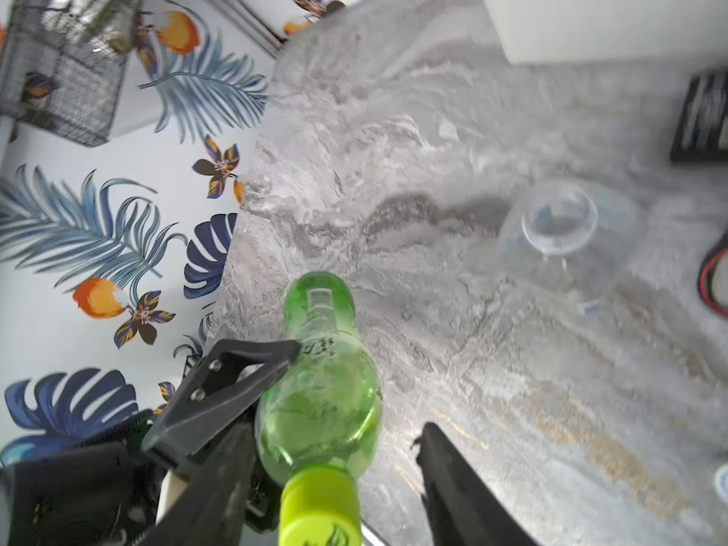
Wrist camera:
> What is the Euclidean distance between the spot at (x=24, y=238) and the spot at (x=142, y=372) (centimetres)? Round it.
Around 32 centimetres.
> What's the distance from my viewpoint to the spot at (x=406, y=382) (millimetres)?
Around 393 millimetres.
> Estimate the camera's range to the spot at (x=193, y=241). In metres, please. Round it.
Around 0.65 metres.
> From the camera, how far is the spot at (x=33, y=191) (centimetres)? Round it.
Around 45 centimetres.
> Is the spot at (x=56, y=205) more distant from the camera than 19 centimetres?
Yes.
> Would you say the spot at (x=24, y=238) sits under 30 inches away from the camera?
Yes.
